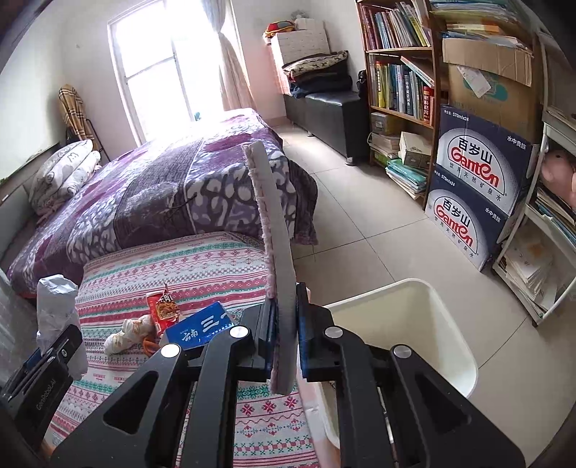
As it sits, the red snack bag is 4.8 centimeters tall.
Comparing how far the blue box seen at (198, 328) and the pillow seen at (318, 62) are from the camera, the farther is the pillow.
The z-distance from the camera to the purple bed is 52.5 centimeters.
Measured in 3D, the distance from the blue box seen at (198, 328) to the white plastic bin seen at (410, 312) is 35.3 centimeters.
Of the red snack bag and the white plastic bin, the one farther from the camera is the white plastic bin.
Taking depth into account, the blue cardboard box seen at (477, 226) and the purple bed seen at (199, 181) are 84.6 centimeters apart.
